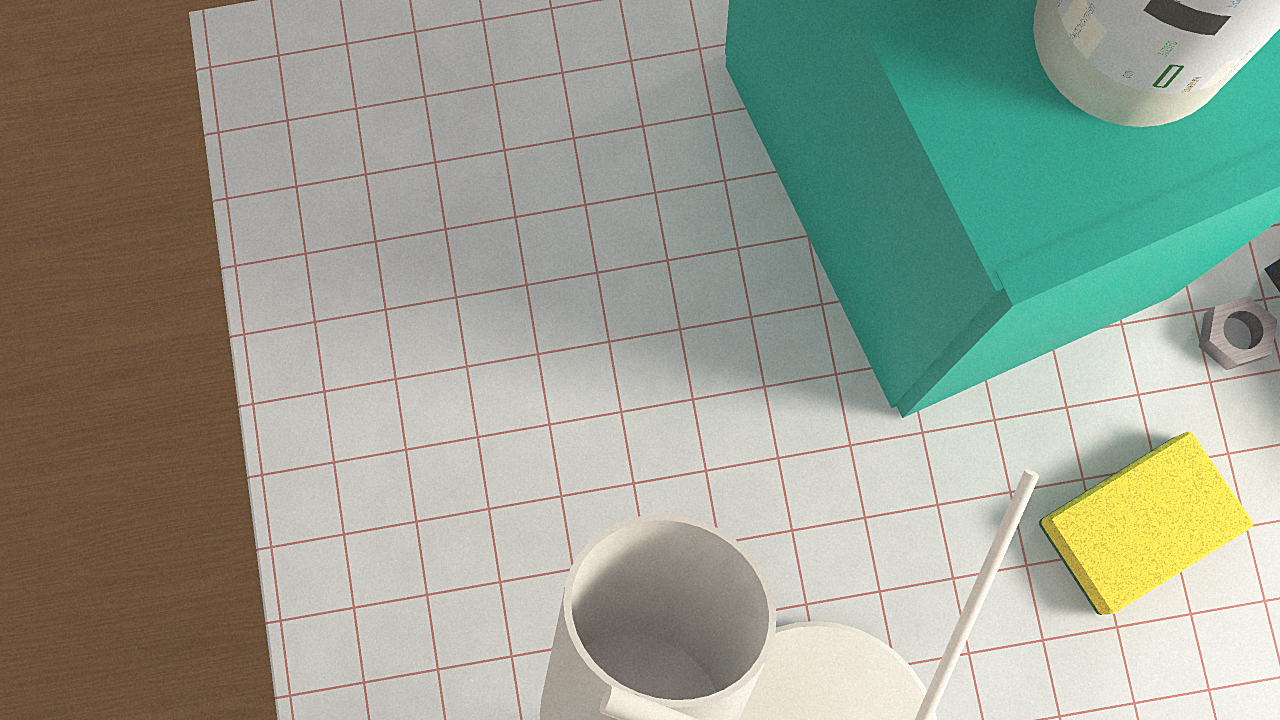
Along the camera's viewing axis, the sponge seen at (1145,524) is 36.0 inches out.
The photo places the nut seen at (1256,326) at a depth of 37.4 inches.
The distance separating the nut seen at (1256,326) and the point at (1149,563) is roughly 6.6 inches.
The camera depth at the point at (1151,145) is 25.7 inches.
From the viewpoint of this photo, the point at (1181,273) is 33.0 inches away.
The point at (1149,563) has a depth from the camera of 35.8 inches.
Along the camera's viewing axis, the point at (1191,286) is 38.1 inches out.
The photo places the point at (372,95) at a depth of 39.6 inches.
